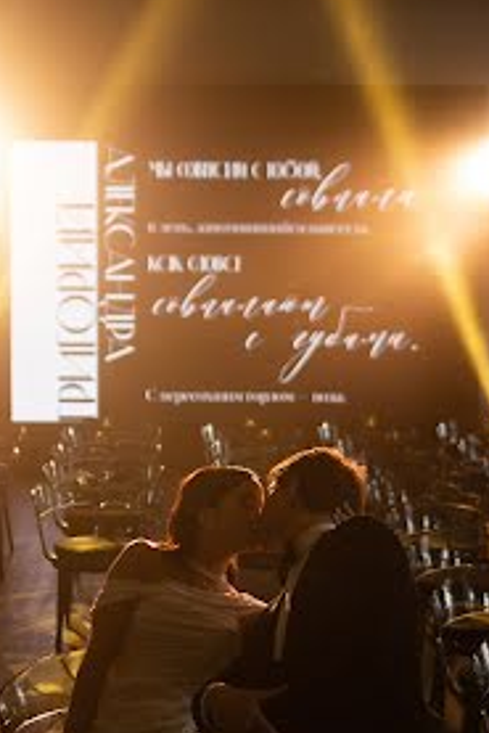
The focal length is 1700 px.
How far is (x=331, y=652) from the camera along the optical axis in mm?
3257

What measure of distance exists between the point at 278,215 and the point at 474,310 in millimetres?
1950

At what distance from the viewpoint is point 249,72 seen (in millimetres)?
15238

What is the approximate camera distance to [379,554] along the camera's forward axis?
130 inches

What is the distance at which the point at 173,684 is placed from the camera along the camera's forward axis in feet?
12.1

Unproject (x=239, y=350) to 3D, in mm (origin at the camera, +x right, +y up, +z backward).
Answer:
(-47, 139, -15312)

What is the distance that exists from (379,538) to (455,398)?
12083 millimetres

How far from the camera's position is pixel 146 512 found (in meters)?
8.15

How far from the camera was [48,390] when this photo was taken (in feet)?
50.0

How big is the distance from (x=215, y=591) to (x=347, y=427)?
432 inches

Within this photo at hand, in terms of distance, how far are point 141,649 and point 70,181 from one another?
11.7 metres

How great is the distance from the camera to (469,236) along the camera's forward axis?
50.2ft

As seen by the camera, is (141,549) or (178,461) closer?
(141,549)

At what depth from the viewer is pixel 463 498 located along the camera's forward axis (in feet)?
29.4

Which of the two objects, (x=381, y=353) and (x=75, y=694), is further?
(x=381, y=353)

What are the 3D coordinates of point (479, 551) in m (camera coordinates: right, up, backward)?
(1.06, -0.83, -7.63)

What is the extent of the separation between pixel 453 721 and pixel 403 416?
8.44 metres

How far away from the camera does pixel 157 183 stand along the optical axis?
15.1 metres

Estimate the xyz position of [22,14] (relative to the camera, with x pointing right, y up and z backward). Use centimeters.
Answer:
(-192, 303, -1508)

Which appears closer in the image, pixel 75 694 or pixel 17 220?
pixel 75 694

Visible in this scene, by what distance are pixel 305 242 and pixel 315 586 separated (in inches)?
476
